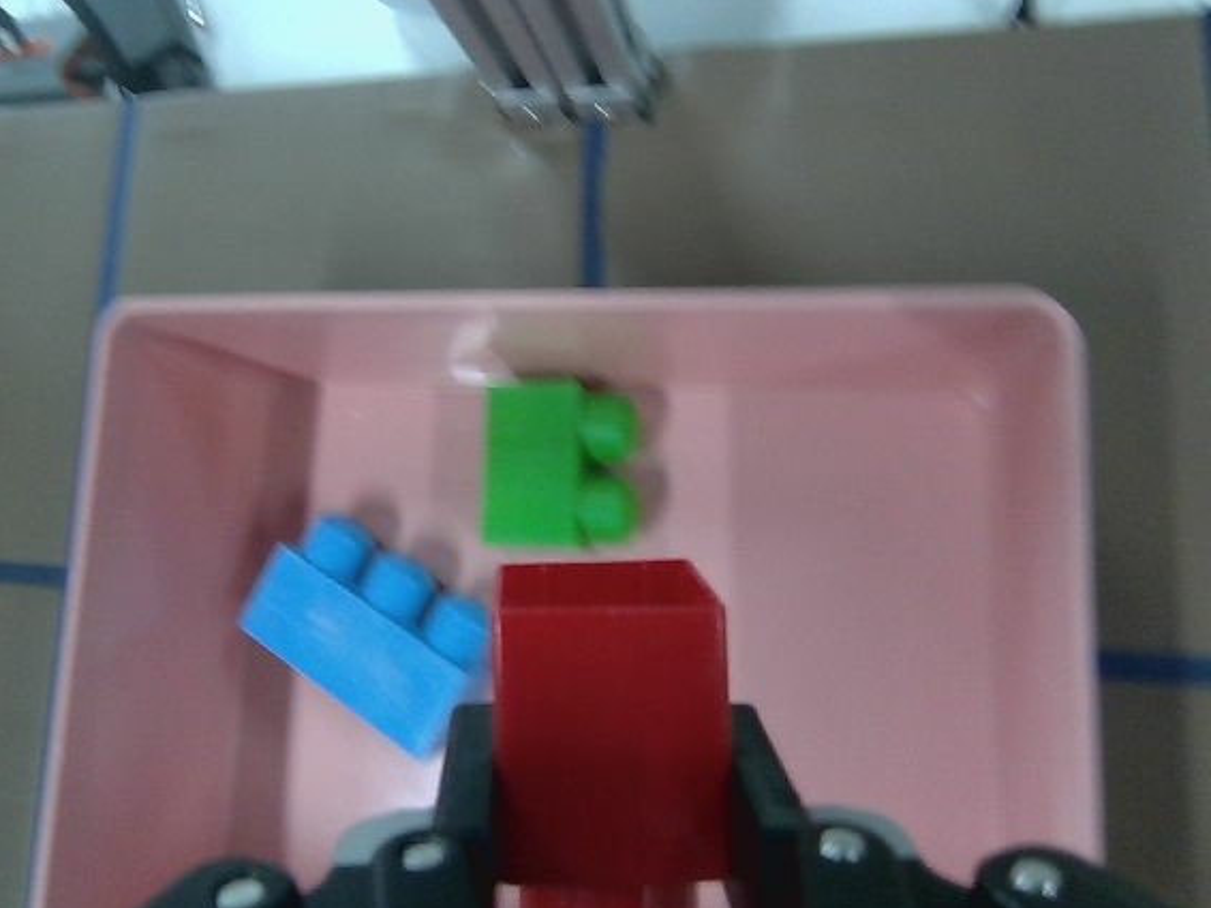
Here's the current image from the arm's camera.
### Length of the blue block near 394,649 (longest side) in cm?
~9.9 cm.

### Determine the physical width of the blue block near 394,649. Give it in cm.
~6.0 cm.

